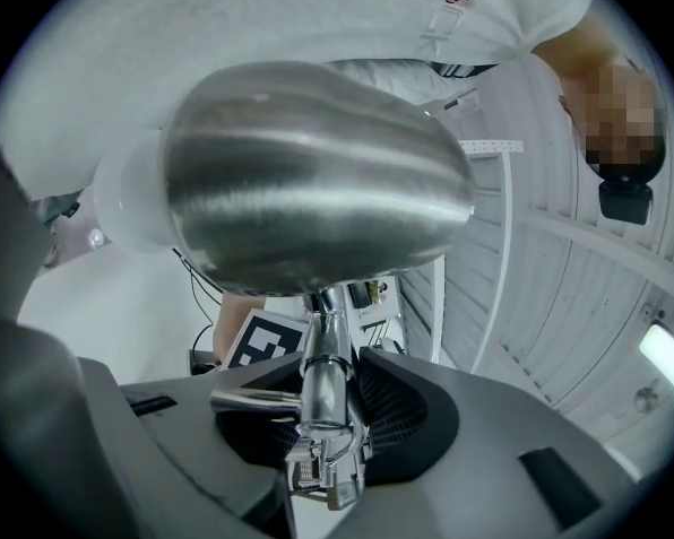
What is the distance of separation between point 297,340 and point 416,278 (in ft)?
3.16

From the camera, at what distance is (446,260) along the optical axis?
1231 millimetres

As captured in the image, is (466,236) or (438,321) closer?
(438,321)

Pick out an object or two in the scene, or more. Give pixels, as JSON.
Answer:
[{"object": "thin neck joint", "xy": [321, 371]}]

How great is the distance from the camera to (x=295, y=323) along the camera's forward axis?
0.441 ft

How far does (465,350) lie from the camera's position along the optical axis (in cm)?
120.3

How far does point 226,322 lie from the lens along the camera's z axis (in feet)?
0.51

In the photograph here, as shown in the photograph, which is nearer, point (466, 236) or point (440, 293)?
point (440, 293)

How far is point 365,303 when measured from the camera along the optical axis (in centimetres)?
108.3

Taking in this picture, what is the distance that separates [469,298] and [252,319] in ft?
4.52

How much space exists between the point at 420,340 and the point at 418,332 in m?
0.07

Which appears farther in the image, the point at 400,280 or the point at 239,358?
the point at 400,280

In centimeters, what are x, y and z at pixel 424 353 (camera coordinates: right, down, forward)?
(62.4, 60.2, 107.1)

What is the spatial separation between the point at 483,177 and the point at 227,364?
109.8 centimetres

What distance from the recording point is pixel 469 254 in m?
0.93

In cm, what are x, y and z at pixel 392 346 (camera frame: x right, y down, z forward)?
(38.3, 53.1, 108.5)

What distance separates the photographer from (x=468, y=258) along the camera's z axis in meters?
0.95

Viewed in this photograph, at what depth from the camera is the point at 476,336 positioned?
3.345 ft
